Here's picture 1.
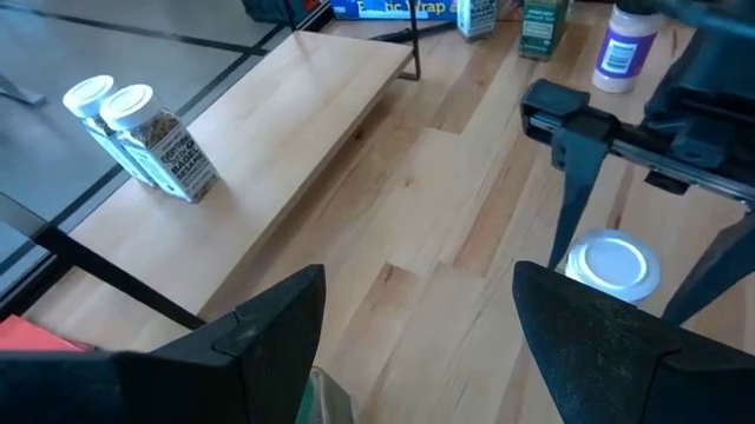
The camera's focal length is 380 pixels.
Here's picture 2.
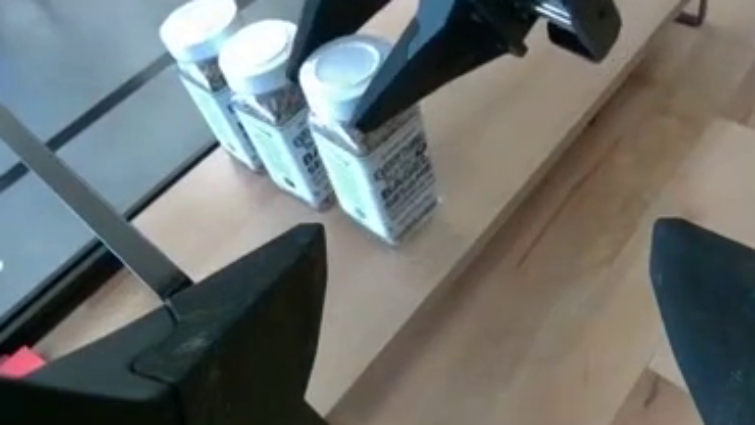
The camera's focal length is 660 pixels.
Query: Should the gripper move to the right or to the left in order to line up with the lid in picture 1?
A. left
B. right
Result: A. left
